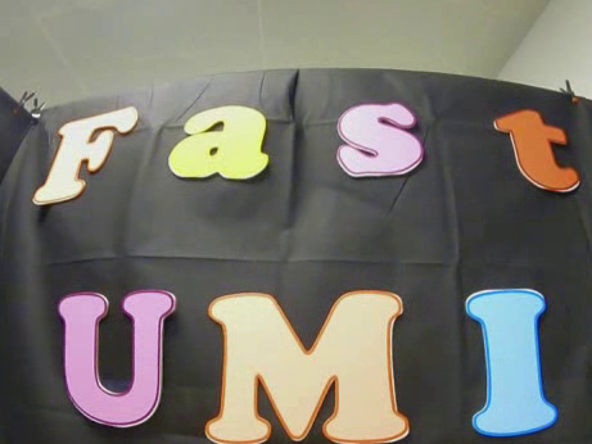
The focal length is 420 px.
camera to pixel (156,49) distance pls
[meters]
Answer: The depth is 2.193 meters.
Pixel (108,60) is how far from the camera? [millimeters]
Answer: Pixel (108,60) sits about 2236 millimeters away.
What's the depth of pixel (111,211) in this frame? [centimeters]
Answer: Somewhere near 89.2 centimeters.
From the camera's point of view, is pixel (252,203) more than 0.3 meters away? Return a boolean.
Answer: true
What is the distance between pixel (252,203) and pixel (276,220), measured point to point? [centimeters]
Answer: It's about 7.1 centimeters.
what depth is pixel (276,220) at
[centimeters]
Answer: It's about 83.4 centimeters away.
